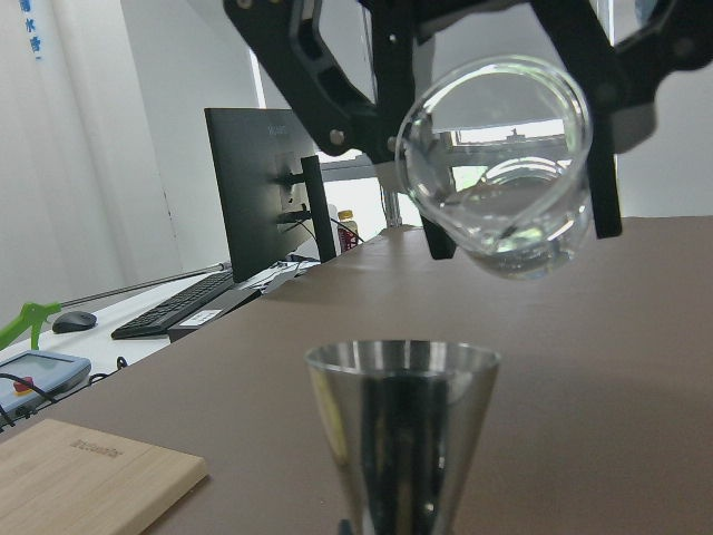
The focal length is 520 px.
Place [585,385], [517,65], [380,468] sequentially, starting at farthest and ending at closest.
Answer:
1. [585,385]
2. [517,65]
3. [380,468]

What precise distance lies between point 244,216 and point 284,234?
18.3cm

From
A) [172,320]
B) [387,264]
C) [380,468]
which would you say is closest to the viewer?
[380,468]

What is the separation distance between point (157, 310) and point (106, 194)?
1.477 metres

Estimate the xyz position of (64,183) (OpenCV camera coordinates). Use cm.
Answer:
(-140.1, -41.6, 247.2)

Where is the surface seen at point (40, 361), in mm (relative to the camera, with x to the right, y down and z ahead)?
(-624, 180, 1018)

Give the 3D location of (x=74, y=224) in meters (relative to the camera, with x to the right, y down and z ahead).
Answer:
(-1.384, -0.224, 2.530)

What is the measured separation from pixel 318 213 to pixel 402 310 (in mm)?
456

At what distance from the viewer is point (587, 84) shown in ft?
0.455

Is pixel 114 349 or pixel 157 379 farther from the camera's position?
pixel 114 349

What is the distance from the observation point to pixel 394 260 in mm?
1087

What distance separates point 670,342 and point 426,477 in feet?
1.844

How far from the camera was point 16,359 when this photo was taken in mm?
1055

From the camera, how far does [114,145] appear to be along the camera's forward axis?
2.375 m

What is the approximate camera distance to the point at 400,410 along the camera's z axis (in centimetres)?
10.5

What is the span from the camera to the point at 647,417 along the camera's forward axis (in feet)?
1.449

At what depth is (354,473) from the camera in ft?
0.371

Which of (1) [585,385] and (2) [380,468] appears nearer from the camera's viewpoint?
(2) [380,468]

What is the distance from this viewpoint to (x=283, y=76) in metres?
0.161

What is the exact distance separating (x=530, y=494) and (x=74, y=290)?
2.790 m

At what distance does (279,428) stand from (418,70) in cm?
43.0

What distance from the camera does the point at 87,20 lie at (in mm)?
2226

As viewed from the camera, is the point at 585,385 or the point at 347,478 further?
the point at 585,385
